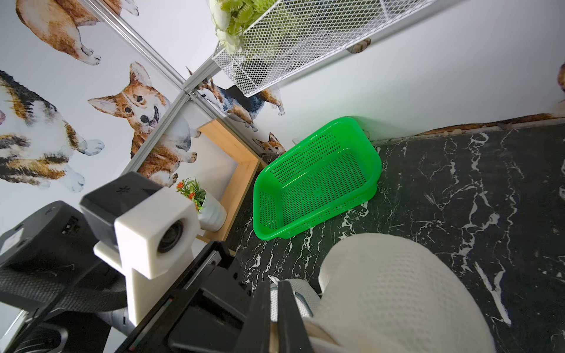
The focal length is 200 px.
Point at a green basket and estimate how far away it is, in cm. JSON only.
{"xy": [322, 178], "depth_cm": 64.3}
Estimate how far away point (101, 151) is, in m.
0.619
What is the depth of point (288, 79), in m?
0.569
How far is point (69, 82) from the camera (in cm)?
57.3
